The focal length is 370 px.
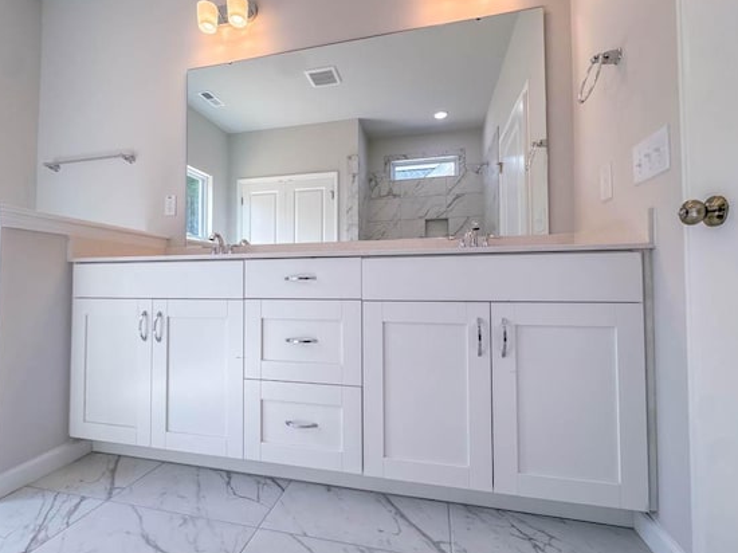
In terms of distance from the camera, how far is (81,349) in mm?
1524

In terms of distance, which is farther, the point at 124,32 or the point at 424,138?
the point at 124,32

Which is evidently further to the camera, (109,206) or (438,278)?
(109,206)

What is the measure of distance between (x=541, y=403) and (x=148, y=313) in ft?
4.81

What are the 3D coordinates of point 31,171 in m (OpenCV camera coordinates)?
(-2.16, -0.67, 2.24)

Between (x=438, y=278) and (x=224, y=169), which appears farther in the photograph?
(x=224, y=169)

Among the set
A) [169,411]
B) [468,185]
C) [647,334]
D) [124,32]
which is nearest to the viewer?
[647,334]

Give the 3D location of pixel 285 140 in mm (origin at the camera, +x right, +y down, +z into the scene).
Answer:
(-442, -712, 1899)

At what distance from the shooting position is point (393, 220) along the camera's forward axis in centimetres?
179

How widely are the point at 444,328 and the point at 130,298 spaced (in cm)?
126

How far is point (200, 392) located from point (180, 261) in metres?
0.52

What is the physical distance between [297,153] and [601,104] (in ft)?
4.31

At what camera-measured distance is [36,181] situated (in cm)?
226

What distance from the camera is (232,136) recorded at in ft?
6.42

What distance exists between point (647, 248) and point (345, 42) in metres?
1.57

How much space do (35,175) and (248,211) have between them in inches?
62.2

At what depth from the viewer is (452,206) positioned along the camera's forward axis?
1.74 metres

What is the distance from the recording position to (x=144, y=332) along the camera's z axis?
1.45 m

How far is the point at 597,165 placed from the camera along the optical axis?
4.62ft

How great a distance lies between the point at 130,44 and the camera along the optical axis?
83.0 inches

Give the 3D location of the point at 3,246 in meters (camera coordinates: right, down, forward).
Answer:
(-1.34, -0.11, 1.28)

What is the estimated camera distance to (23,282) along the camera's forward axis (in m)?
1.35

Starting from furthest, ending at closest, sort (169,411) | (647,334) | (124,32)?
(124,32), (169,411), (647,334)
